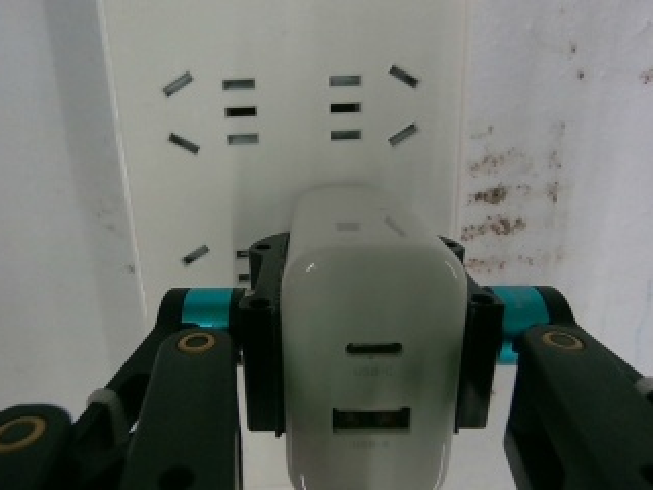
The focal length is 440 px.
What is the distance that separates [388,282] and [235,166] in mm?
57

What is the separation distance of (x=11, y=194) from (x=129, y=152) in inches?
2.21

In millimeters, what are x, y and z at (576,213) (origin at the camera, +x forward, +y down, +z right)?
(151, -11, 83)

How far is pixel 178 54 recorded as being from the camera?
0.100 meters

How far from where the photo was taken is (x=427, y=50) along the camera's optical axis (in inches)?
4.16

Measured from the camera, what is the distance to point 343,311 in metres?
0.069

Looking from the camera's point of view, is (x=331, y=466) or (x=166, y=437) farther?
(x=331, y=466)

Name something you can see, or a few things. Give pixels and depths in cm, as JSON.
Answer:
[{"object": "power strip", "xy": [282, 131], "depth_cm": 10.7}, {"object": "white charger", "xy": [374, 337], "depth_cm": 7.0}]

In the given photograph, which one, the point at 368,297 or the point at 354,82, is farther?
the point at 354,82

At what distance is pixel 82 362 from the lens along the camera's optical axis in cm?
14.7

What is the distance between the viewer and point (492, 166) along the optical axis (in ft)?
0.472

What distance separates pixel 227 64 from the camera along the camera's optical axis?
10.2 cm

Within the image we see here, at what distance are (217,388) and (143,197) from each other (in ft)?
0.213

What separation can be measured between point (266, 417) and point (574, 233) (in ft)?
0.408

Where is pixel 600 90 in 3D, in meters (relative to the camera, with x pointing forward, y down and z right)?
(0.141, -0.048, 0.085)

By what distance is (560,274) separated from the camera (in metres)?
0.156

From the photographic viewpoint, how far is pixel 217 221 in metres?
0.111

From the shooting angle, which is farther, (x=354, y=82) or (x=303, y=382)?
(x=354, y=82)
